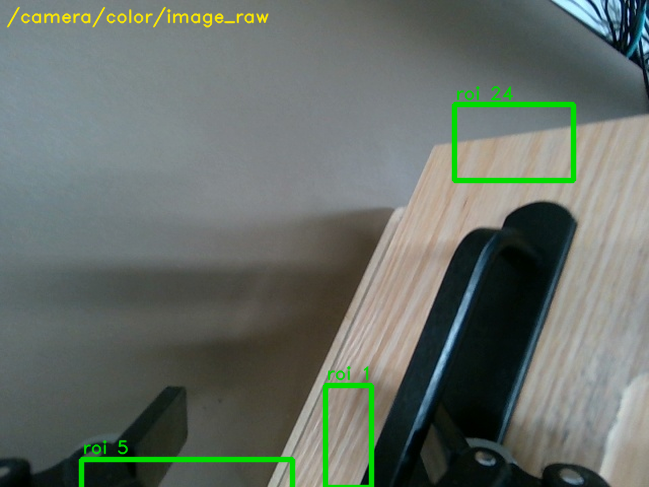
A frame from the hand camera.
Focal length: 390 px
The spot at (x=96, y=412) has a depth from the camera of 30 cm.
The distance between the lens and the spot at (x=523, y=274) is 16 cm.
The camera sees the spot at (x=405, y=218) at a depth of 24 cm.
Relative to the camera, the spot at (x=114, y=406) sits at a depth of 31 cm.
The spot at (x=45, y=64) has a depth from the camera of 26 cm.
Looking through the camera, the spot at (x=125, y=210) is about 29 cm away.
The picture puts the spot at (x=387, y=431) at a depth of 13 cm.
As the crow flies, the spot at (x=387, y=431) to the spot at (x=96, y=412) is 27 cm.
